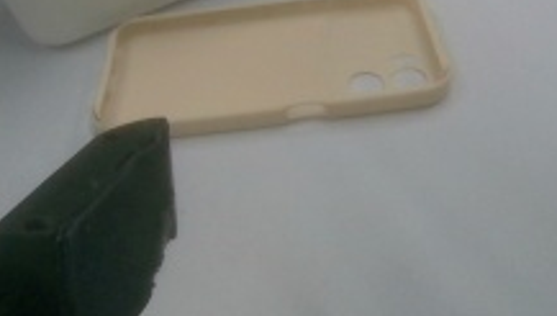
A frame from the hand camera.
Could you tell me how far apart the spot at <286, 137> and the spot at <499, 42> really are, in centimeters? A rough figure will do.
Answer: 12 centimeters
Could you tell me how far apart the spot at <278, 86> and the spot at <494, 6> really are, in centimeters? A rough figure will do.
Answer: 13 centimeters
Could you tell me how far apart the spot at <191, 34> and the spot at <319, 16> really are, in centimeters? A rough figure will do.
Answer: 7 centimeters
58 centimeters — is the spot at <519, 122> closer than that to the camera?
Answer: yep
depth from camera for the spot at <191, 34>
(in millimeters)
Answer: 304 millimeters
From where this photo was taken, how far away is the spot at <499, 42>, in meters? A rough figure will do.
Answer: 0.27 meters
